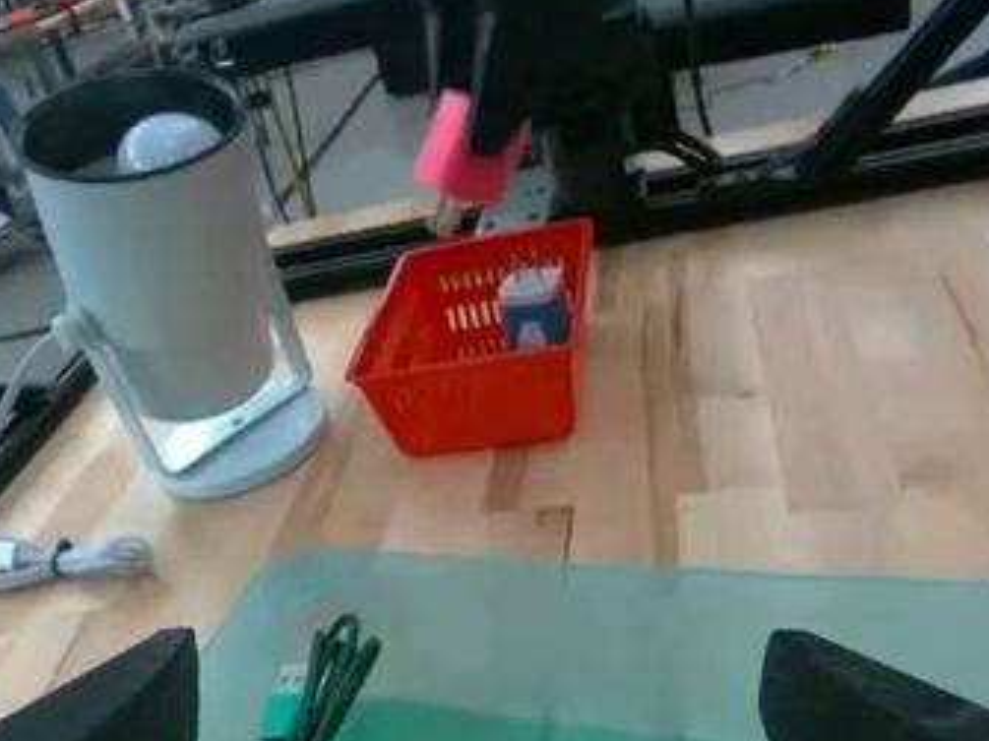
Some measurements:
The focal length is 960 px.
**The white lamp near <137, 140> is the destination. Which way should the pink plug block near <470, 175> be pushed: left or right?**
left

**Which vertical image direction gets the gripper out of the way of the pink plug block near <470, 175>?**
down

